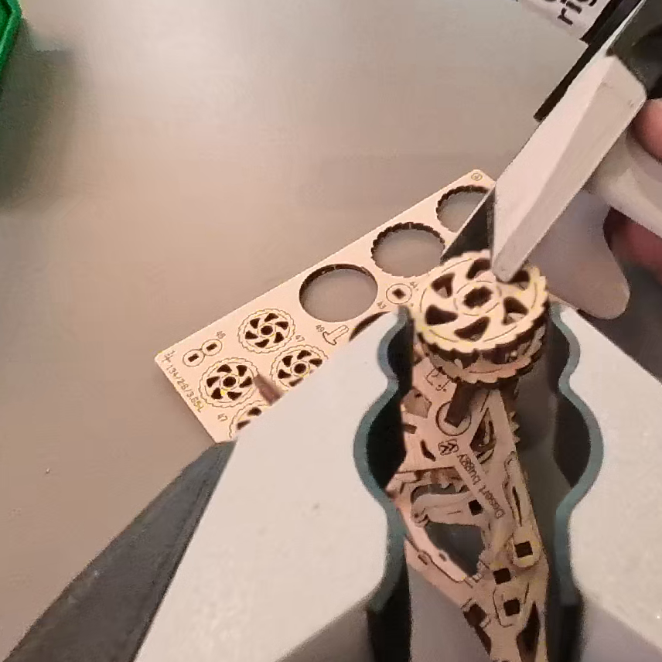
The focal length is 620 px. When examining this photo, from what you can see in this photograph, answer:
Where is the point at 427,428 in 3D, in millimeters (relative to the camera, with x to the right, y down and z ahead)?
(26, 25, 158)

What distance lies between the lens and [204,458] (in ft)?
0.315

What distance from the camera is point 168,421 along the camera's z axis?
0.817 ft

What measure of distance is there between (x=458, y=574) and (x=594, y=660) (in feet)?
0.324

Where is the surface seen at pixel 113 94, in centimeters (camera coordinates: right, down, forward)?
(-10.7, -12.4, 38.3)

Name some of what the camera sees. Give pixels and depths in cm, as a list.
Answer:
- toothed wooden wheel (480, 307): 13.8 cm
- desk (237, 117): 35.7 cm
- punched parts sheet (301, 342): 25.6 cm

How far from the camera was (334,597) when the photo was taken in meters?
0.070

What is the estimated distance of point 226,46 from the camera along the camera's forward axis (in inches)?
15.79

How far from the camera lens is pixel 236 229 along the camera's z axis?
306mm

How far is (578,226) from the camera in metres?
0.199

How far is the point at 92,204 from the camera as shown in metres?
0.331

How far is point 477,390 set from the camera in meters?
0.150
